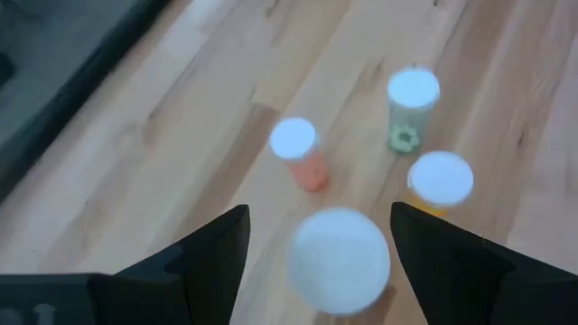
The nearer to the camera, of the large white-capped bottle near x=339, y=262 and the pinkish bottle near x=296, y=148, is the large white-capped bottle.
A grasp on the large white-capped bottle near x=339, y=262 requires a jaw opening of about 0.045 meters.
